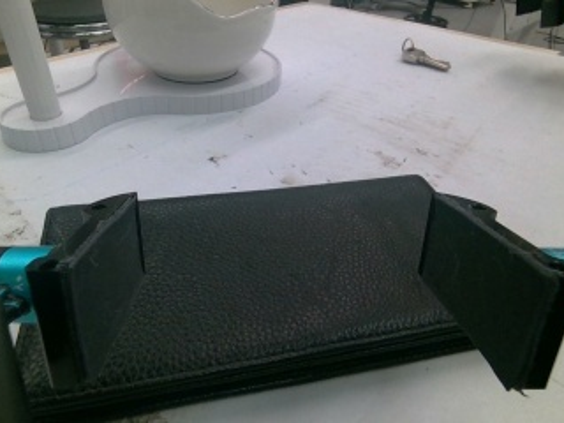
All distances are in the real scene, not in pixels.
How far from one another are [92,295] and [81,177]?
167 millimetres

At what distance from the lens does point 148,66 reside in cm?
28.8

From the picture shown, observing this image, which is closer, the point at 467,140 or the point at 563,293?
the point at 563,293

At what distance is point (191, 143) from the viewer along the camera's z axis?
10.14 inches

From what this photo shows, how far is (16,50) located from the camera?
0.700 feet

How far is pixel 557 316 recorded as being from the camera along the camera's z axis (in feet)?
0.232

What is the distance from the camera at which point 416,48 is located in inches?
17.90

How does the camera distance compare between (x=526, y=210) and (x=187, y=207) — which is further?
(x=526, y=210)

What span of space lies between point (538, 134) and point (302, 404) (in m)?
0.299

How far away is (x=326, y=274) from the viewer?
155mm

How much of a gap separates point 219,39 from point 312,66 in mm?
162

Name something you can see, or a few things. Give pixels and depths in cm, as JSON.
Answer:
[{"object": "black wallet", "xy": [263, 282], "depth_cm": 14.8}]

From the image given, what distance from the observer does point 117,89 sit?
0.937 ft

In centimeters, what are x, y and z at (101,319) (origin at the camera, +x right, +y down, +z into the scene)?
(-3.8, 2.3, 7.6)

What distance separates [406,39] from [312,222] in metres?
0.435

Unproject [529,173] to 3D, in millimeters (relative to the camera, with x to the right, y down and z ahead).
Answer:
(164, -25, 268)

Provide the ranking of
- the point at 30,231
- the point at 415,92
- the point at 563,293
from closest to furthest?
the point at 563,293
the point at 30,231
the point at 415,92

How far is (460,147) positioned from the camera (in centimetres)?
28.8
